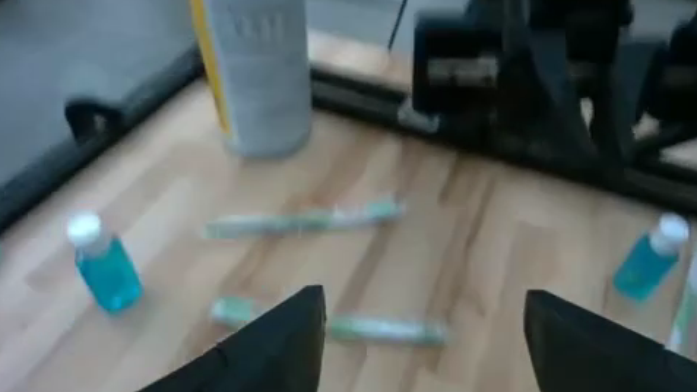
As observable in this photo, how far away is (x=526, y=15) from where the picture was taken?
10.54 inches

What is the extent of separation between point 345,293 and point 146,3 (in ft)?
9.233

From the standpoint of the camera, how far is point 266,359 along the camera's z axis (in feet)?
0.232

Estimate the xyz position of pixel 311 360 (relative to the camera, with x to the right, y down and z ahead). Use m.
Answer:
(-0.007, 0.033, 0.093)

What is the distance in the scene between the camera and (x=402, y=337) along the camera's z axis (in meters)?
0.386

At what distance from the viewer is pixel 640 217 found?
0.487 metres

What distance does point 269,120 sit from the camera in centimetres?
51.7

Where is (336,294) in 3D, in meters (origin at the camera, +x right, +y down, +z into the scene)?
(-0.010, 0.088, 0.419)

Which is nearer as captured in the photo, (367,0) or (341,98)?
(341,98)

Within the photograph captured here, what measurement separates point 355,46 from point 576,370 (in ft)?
2.247

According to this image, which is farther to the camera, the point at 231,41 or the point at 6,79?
the point at 6,79

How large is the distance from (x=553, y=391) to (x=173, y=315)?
14.71 inches

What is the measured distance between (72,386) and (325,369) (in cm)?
18.9

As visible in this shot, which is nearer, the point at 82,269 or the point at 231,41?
the point at 82,269

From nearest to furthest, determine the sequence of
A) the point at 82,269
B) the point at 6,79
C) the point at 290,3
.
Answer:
the point at 82,269, the point at 290,3, the point at 6,79

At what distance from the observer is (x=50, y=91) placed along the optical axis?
2.152 metres

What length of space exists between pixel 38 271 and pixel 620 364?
487mm

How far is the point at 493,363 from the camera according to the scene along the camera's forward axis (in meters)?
0.371

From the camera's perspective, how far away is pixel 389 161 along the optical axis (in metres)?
0.546

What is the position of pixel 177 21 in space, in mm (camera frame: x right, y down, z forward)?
(-897, -919, 2622)

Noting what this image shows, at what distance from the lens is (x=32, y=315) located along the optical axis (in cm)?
40.3

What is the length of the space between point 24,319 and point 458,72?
1.292ft

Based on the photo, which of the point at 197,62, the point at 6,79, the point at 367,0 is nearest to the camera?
the point at 197,62
